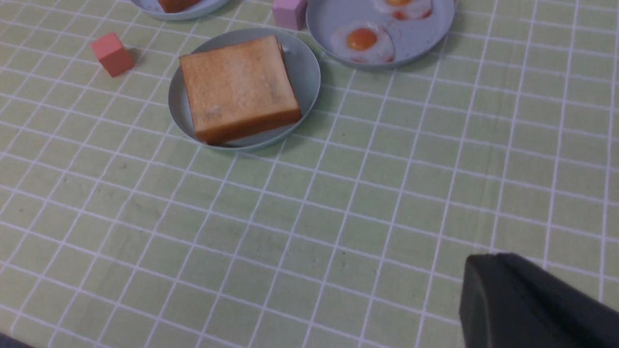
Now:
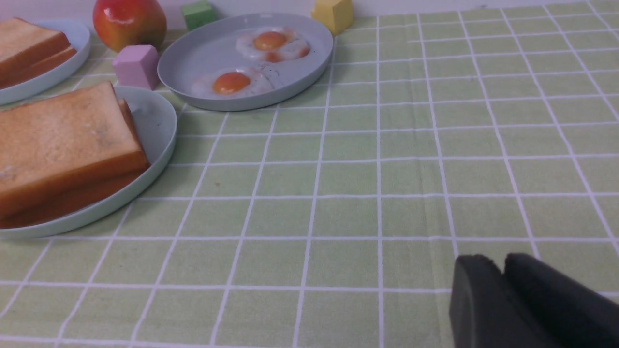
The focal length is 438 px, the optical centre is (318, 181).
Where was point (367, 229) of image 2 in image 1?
[441, 193]
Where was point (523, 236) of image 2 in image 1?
[543, 221]
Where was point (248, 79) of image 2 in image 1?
[376, 37]
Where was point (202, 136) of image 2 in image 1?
[335, 88]
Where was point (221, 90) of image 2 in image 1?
[353, 44]
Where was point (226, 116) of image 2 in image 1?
[354, 71]
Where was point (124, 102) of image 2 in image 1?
[280, 46]
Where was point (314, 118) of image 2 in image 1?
[421, 88]
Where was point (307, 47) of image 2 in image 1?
[430, 8]
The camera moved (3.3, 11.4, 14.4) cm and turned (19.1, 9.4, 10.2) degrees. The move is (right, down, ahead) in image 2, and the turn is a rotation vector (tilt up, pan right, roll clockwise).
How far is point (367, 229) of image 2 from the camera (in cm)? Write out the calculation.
Match in image 1: (441, 193)
Lens distortion: small
Without the rotation = (441, 193) rotated by (-19.1, -9.4, -10.2) degrees = (384, 326)
Shift in y = 326 - 229 = 97 px
Pixels from centre = 326 - 181 = 145 px
Depth = (focal length * move down - pixels from centre * move ahead) / shift = (438 * 11.4 - 145 * 14.4) / 97 = (4993.2 - 2088) / 97 = 2905.2 / 97 = 30.0 cm
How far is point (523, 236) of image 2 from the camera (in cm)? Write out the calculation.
Match in image 1: (543, 221)
Lens distortion: small
Without the rotation = (543, 221) rotated by (-19.1, -9.4, -10.2) degrees = (487, 333)
Shift in y = 333 - 236 = 97 px
Pixels from centre = 333 - 181 = 152 px
Depth = (focal length * move down - pixels from centre * move ahead) / shift = (438 * 11.4 - 152 * 14.4) / 97 = (4993.2 - 2188.8) / 97 = 2804.4 / 97 = 28.9 cm
